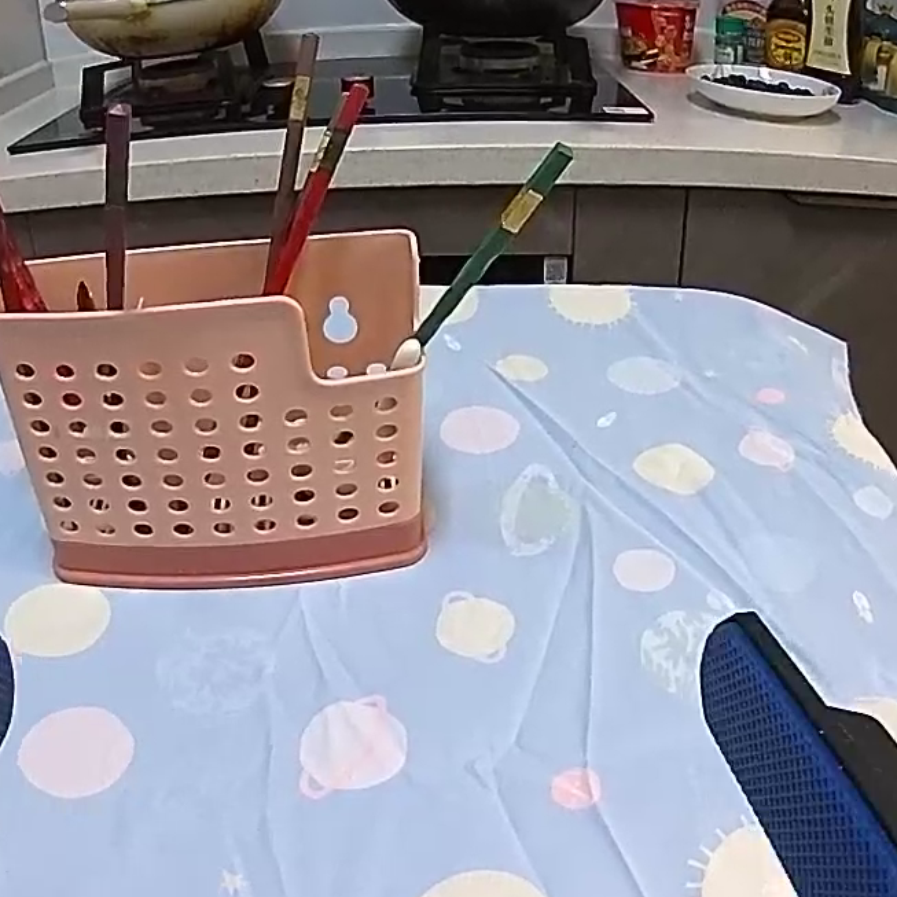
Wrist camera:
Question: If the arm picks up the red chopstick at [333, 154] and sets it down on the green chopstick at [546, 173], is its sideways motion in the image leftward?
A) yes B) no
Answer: B) no

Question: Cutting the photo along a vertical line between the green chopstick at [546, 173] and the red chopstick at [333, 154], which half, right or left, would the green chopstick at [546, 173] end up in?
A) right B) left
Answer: A) right

